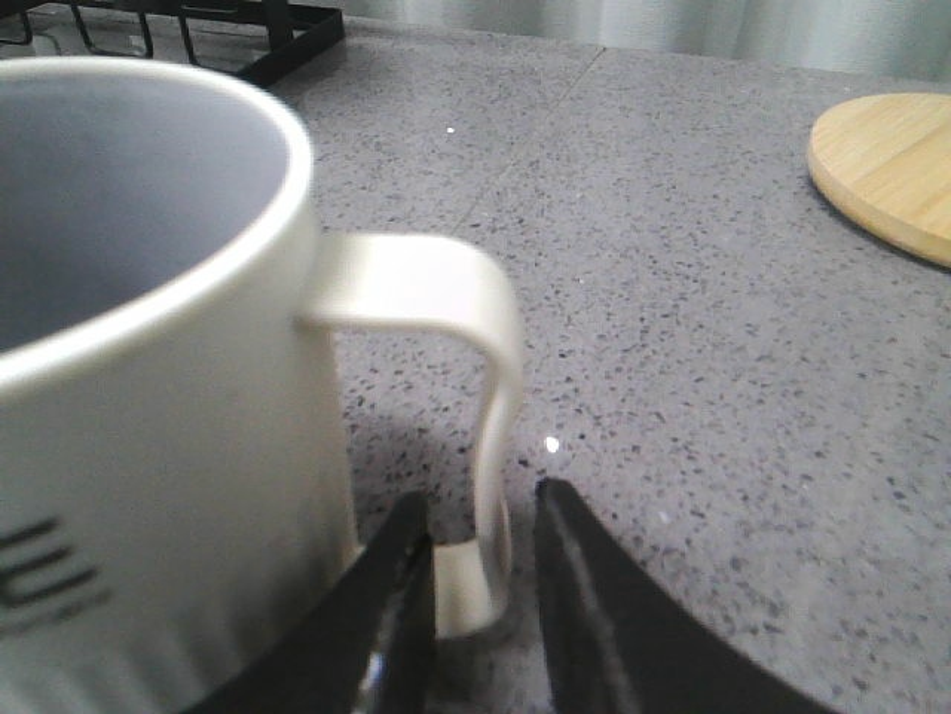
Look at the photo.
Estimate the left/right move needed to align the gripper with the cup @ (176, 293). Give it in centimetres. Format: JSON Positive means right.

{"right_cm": -3}

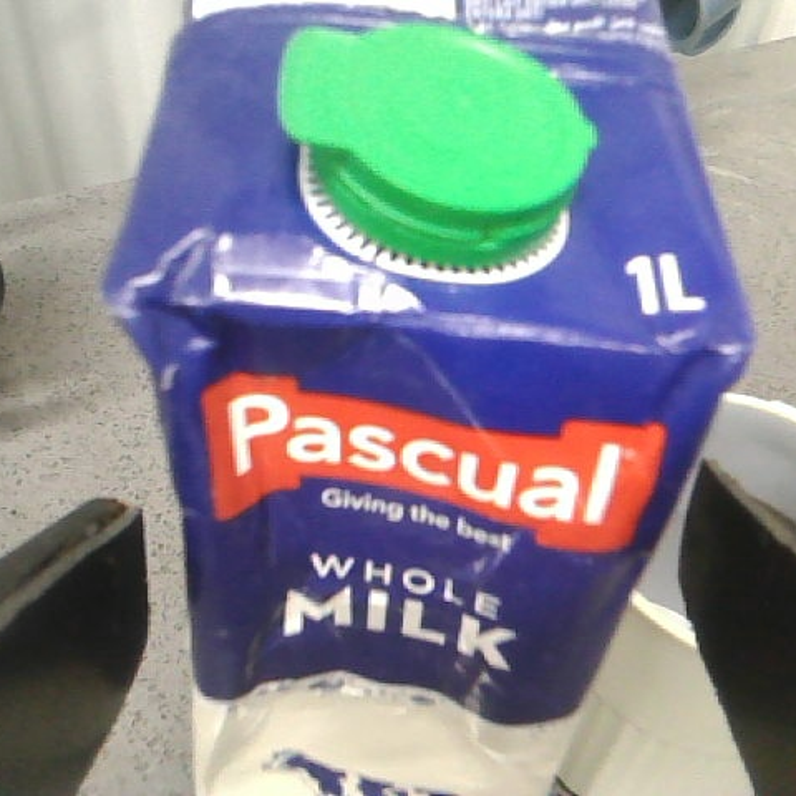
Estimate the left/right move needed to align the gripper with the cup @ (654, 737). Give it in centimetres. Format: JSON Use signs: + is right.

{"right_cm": 6}

